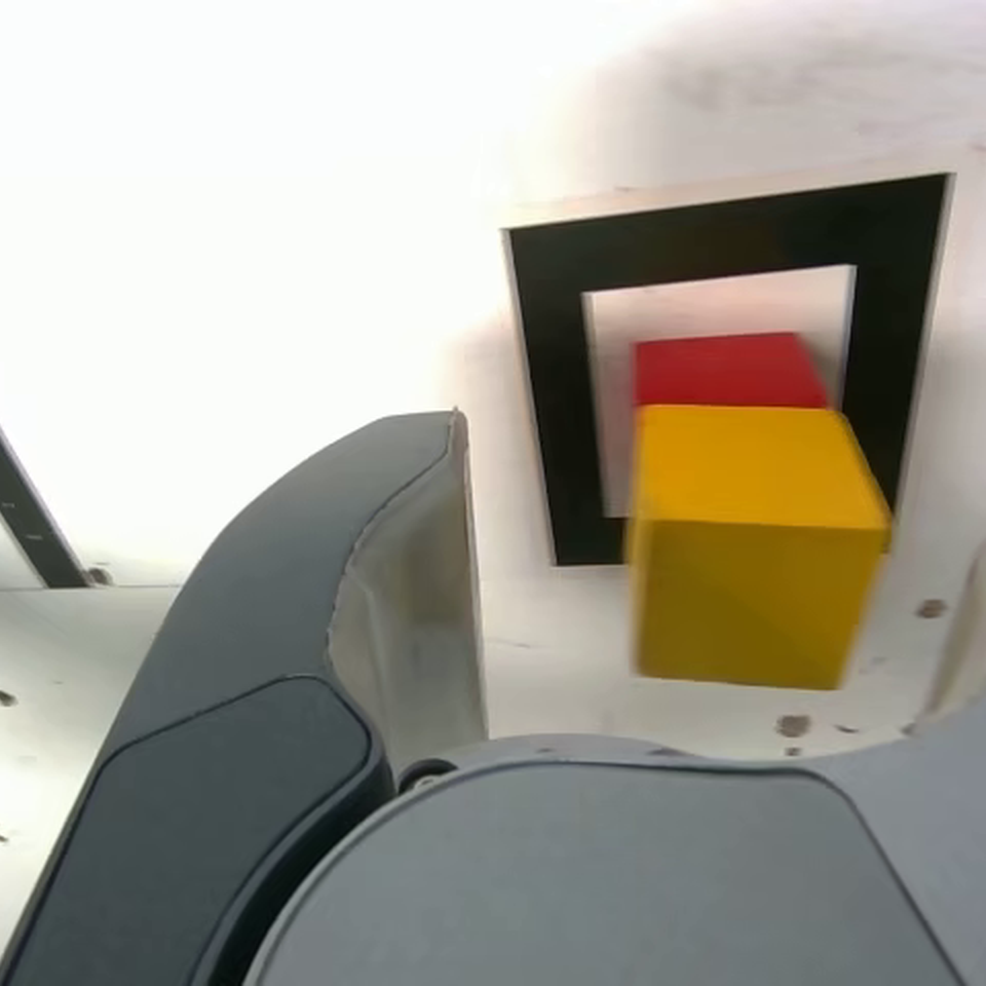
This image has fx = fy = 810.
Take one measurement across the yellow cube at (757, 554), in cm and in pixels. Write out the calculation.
Physical size ~ 5.5 cm
Opposite edges: (753, 683), (763, 408)
Apparent size = sqrt((763 - 753)**2 + (683 - 408)**2) = 275 px
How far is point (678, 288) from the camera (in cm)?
19.5
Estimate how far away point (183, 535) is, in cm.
27.0
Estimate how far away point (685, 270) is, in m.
0.192
